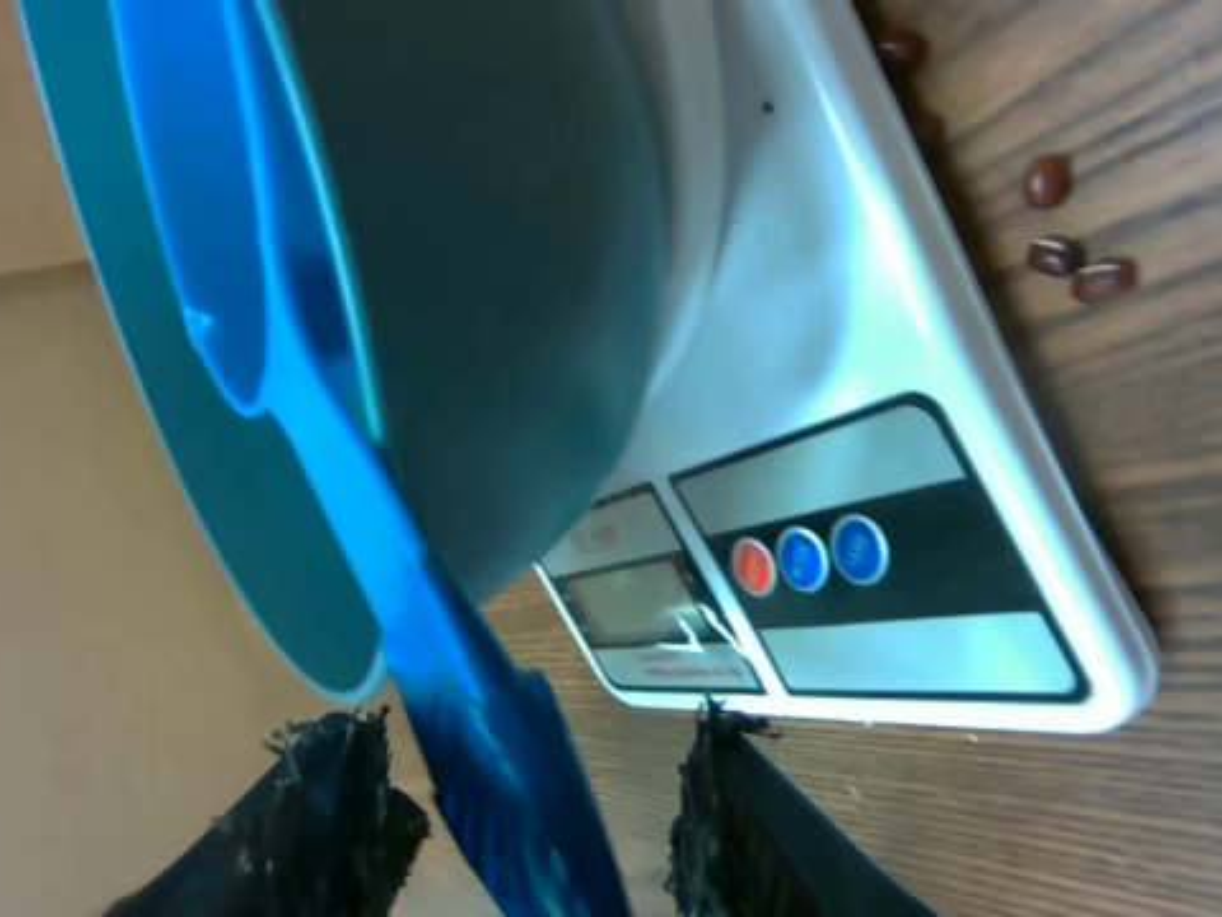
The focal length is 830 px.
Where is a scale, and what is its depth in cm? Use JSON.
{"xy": [831, 561], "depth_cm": 15.6}
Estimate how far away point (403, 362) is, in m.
0.09
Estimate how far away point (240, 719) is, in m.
0.87
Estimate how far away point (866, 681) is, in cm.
16.1
